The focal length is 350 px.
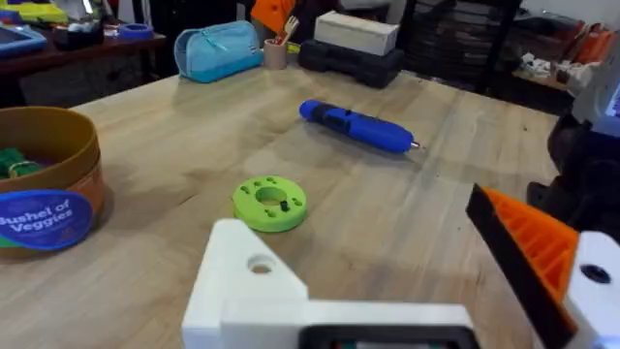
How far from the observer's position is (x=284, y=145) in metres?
0.565

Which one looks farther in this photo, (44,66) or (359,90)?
(44,66)

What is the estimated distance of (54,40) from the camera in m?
1.187

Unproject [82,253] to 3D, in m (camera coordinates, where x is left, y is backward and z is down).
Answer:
(0.220, -0.346, 0.074)

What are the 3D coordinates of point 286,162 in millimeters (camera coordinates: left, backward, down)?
(31, -528, -23)

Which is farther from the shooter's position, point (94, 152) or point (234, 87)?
point (234, 87)

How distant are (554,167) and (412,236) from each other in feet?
1.208

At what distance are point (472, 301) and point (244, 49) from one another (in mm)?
685

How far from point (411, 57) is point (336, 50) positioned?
97.0 cm

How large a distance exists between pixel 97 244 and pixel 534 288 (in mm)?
376

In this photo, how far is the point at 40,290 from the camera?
0.308 metres

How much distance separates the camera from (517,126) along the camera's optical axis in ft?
2.455

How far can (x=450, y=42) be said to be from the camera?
62.65 inches

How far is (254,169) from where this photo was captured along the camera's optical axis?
0.500 metres

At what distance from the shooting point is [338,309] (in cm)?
8.4

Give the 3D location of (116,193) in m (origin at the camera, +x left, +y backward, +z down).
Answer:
(0.229, -0.424, 0.018)

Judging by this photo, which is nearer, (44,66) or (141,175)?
(141,175)

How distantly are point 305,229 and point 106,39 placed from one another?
1323 mm

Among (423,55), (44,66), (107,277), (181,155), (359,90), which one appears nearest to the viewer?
(107,277)

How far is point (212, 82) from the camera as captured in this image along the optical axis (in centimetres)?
74.8

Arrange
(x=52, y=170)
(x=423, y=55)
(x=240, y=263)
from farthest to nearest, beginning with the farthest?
(x=423, y=55), (x=52, y=170), (x=240, y=263)

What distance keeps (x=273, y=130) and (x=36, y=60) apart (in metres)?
1.004

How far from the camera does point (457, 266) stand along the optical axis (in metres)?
0.394
